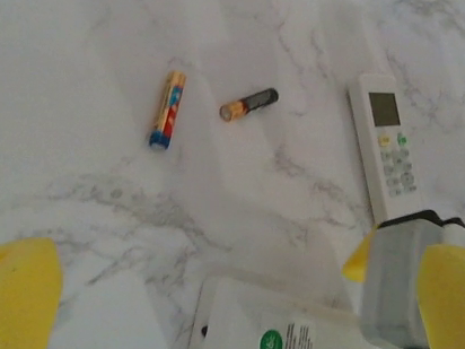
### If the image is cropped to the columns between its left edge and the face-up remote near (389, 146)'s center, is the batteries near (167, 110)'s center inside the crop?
yes

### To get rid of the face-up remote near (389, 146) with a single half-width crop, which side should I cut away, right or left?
right

